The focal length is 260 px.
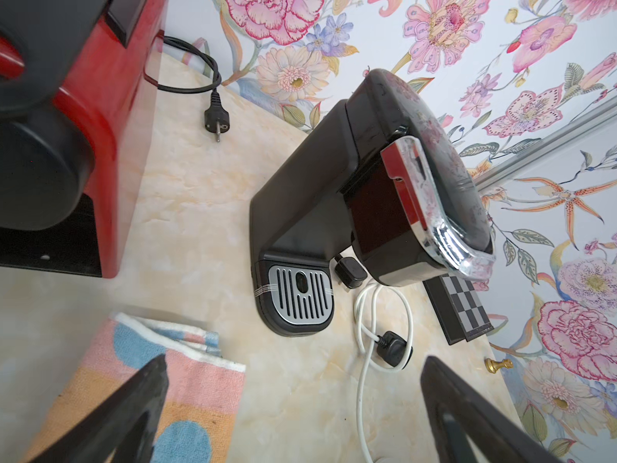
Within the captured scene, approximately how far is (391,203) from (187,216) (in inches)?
9.29

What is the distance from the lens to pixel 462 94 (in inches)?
22.57

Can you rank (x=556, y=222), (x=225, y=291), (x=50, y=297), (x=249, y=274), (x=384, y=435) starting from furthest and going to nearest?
1. (x=556, y=222)
2. (x=384, y=435)
3. (x=249, y=274)
4. (x=225, y=291)
5. (x=50, y=297)

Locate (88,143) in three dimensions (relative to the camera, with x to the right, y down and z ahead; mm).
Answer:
(-100, -37, 112)

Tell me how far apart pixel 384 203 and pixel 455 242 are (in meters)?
0.06

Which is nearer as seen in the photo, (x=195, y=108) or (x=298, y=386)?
(x=298, y=386)

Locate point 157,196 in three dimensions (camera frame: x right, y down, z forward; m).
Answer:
(-0.178, -0.039, 0.296)

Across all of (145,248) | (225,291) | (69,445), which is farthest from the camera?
(225,291)

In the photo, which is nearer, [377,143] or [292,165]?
[377,143]

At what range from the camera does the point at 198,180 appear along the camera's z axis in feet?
1.12

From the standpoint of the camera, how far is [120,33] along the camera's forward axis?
0.409 feet

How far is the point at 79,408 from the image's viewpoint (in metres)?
0.16

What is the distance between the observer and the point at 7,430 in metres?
0.17

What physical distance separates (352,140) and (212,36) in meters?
0.35

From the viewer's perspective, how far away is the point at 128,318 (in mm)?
194

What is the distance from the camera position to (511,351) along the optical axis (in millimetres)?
697

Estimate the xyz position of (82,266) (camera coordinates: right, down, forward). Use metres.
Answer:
(-0.202, 0.030, 0.223)

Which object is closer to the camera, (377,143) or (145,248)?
(377,143)

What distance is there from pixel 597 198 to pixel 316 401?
2.572ft

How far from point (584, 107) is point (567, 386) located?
1.987 feet

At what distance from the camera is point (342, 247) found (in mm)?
360

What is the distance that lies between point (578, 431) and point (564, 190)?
1.664 feet

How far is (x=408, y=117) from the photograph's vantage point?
0.21 metres
